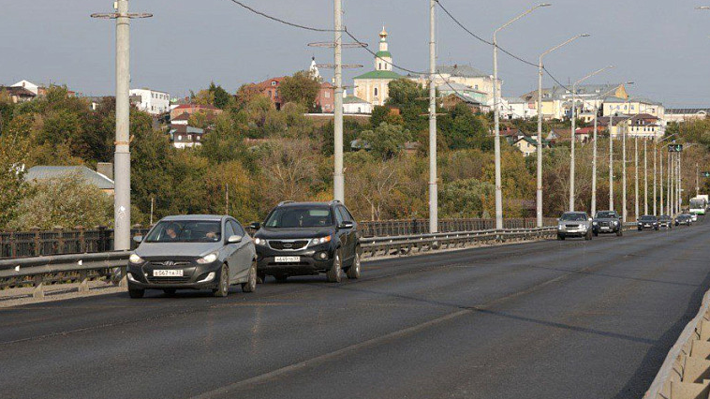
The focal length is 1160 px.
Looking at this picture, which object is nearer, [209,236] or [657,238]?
[209,236]

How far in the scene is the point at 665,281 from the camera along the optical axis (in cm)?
2657

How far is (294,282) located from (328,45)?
14.7 m

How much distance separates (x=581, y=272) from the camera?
30.4 m

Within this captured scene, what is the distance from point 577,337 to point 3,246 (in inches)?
541

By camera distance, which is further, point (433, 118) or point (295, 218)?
point (433, 118)

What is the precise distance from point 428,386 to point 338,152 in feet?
97.3

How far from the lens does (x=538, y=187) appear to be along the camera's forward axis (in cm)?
7055

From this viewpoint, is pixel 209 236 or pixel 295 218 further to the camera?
pixel 295 218

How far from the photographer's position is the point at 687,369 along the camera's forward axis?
862 cm

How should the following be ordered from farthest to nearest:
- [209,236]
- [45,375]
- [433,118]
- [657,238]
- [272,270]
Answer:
[657,238] > [433,118] > [272,270] > [209,236] > [45,375]

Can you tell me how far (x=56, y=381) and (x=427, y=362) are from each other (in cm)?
372

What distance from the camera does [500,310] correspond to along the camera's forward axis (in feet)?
60.4

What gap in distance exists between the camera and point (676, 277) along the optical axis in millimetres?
28138

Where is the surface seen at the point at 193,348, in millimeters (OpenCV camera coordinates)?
(-1816, 1679, 13000)

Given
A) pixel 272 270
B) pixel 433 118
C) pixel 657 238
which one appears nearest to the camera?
pixel 272 270

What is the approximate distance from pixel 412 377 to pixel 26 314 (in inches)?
359

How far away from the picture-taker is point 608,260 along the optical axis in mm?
37599

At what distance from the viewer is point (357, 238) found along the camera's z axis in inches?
1100

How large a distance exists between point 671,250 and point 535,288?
26.2 meters

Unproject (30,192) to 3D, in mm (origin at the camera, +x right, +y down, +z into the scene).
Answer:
(-13822, -299, 49142)

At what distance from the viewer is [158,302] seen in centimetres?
2019

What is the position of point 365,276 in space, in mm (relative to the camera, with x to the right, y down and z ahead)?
(267, 1918, 28760)
